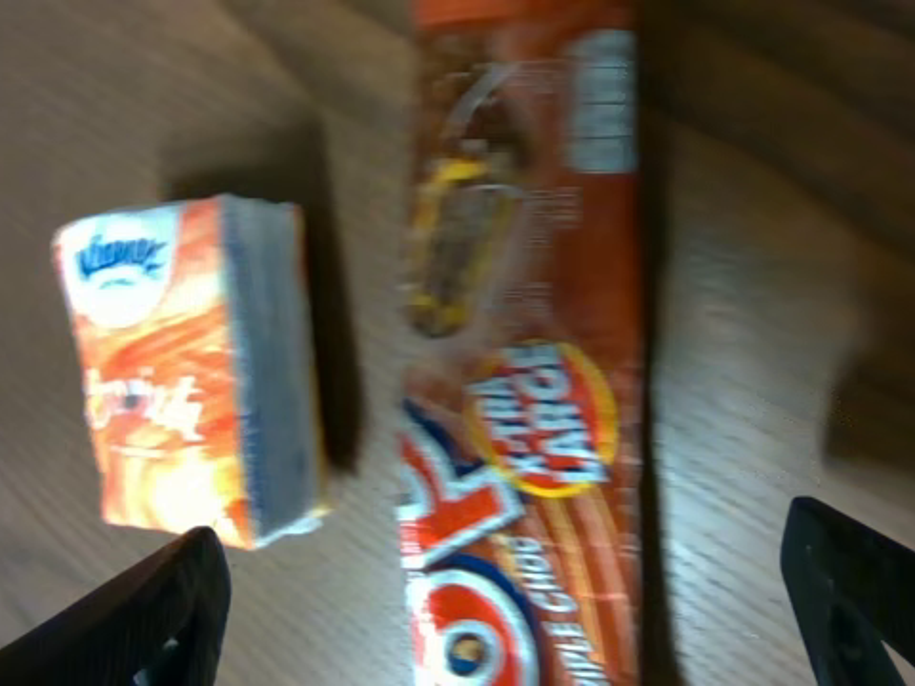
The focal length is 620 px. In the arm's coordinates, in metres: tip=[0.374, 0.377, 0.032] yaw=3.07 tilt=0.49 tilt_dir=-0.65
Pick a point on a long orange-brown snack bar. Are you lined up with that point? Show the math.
Long orange-brown snack bar: at (519, 427)
Where the gripper would land: (525, 521)
Gap right in the image ≈ -0.001 m
Gap up in the image ≈ 0.017 m
Image right, in the arm's axes = (cos(yaw), sin(yaw)) = (cos(3.07), sin(3.07)) = (-0.997, 0.072)
Image up, in the arm's axes = (-sin(yaw), cos(yaw)) = (-0.072, -0.997)
Move = gap right · image right + gap up · image up = -0.001 · (-0.997, 0.072) + 0.017 · (-0.072, -0.997) = (0.000, -0.017) m
Target = tip + move = (0.374, 0.377) + (0.000, -0.017) = (0.374, 0.360) m
Length of the move = √(0.000² + (-0.017)²) = 0.017 m
Lined up (within 0.02 m)? 0.017 < 0.02, so yes
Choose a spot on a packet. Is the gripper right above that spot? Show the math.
Packet: at (183, 269)
Where the gripper would land: (525, 521)
Gap right in the image ≈ -0.069 m
Gap up in the image ≈ 0.043 m
Image right, in the arm's axes = (cos(yaw), sin(yaw)) = (cos(3.07), sin(3.07)) = (-0.997, 0.072)
Image up, in the arm's axes = (-sin(yaw), cos(yaw)) = (-0.072, -0.997)
Move = gap right · image right + gap up · image up = -0.069 · (-0.997, 0.072) + 0.043 · (-0.072, -0.997) = (0.066, -0.048) m
Target = tip + move = (0.374, 0.377) + (0.066, -0.048) = (0.440, 0.329) m
Length of the move = √(0.066² + (-0.048)²) = 0.082 m
Lined up (within 0.02 m)? 0.082 ≥ 0.02, so no
